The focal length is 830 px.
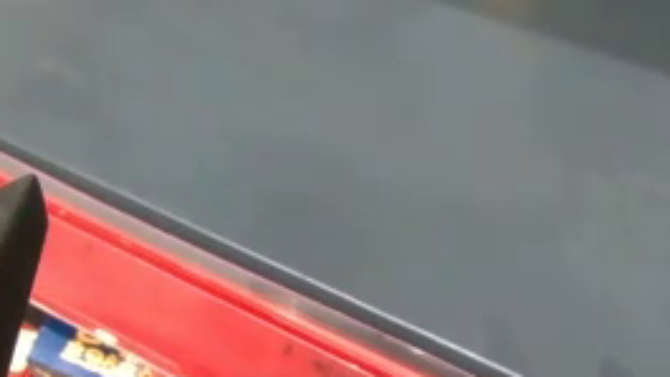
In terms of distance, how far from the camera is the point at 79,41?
0.933 ft

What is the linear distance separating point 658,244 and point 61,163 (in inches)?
7.13

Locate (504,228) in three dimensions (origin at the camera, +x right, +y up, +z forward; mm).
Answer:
(51, -13, 253)

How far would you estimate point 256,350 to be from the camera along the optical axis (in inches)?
9.09

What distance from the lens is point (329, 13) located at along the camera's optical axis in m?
0.301

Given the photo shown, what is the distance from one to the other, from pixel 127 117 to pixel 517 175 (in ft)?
0.407

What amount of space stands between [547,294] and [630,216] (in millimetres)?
43

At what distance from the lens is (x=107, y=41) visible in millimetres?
285

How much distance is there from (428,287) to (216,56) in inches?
4.27

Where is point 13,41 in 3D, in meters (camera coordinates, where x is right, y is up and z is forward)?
(-0.108, 0.049, 0.283)

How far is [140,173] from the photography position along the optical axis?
9.86 inches

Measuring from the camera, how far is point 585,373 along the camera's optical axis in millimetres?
223

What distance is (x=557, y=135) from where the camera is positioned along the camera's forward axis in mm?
279

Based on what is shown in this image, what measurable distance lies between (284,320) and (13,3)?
0.515 ft

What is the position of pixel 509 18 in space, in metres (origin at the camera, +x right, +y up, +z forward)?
(0.064, 0.062, 0.313)

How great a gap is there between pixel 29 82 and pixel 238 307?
10.8 centimetres

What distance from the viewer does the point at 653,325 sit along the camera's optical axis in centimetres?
23.4

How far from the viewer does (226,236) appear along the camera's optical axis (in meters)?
0.239
